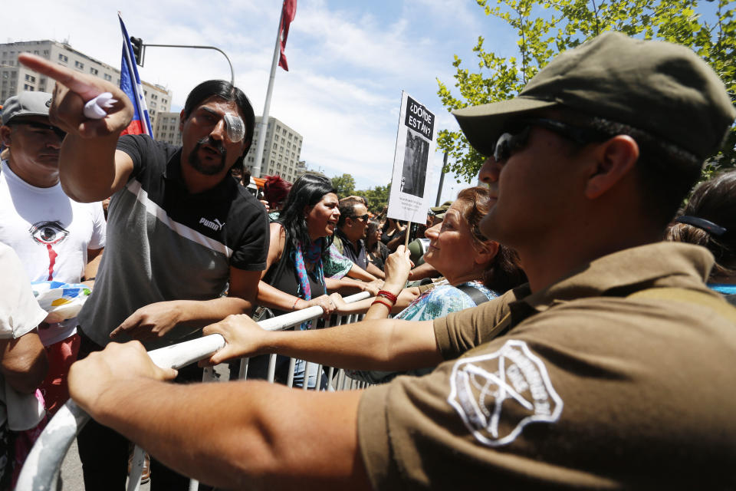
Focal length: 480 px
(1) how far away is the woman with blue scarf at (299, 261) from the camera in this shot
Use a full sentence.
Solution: The depth of the woman with blue scarf at (299, 261) is 214.4 centimeters.
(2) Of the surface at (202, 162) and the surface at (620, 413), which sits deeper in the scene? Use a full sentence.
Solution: Of the surface at (202, 162) and the surface at (620, 413), the one sitting further away is the surface at (202, 162).
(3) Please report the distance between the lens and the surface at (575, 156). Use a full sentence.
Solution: The estimated depth of the surface at (575, 156) from the camera is 91.0 centimeters.
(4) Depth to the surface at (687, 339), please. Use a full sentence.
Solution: The camera depth at the surface at (687, 339) is 66.4 centimeters.
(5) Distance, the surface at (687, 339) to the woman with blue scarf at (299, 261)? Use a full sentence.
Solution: The distance of the surface at (687, 339) from the woman with blue scarf at (299, 261) is about 166.0 centimeters.
